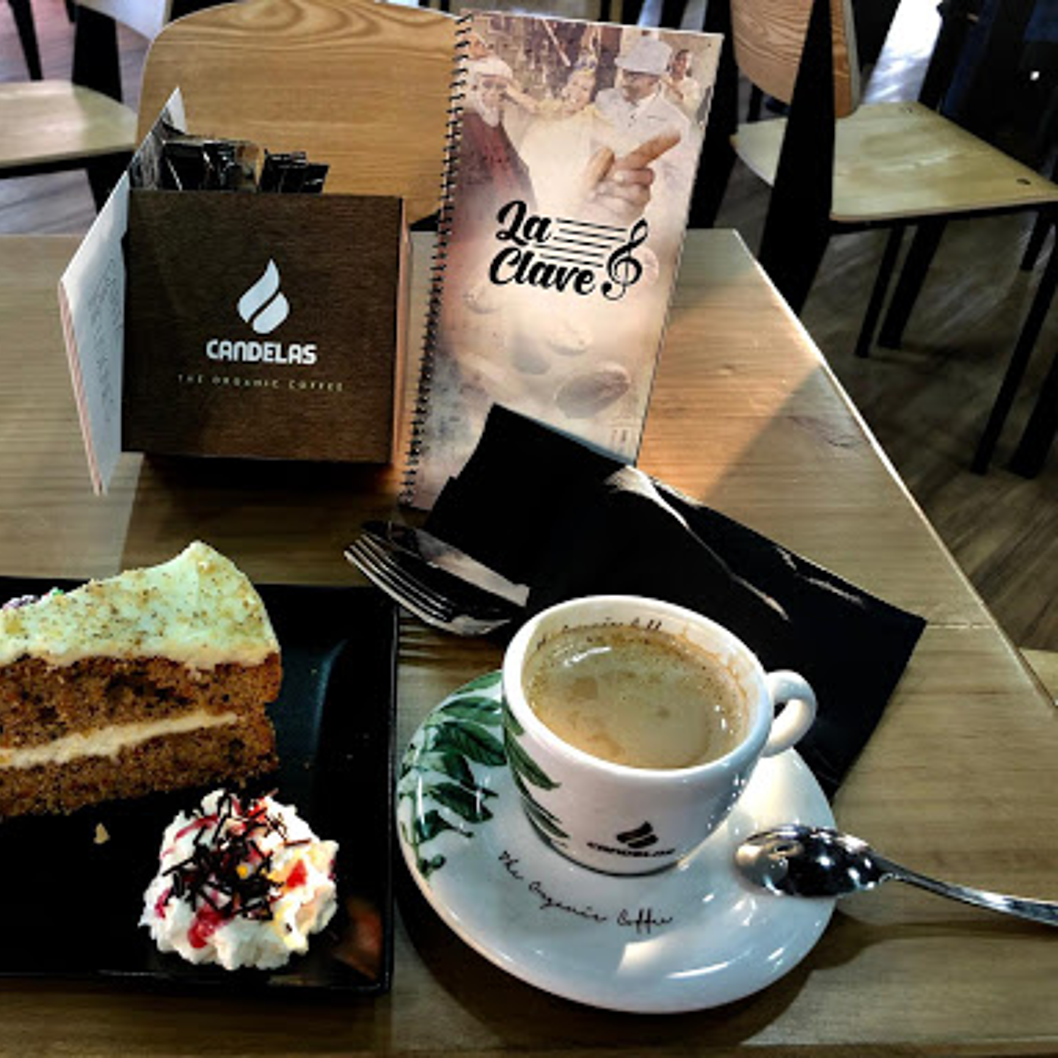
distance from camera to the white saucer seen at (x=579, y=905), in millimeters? 489 millimeters
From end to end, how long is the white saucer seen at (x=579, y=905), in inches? 5.3 inches
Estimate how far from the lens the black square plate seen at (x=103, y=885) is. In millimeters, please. 515 millimeters
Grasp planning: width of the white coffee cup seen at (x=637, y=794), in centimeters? 8.4 centimeters
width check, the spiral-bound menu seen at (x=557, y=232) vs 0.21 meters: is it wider nope
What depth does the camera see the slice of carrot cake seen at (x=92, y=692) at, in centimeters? 55.7 centimeters
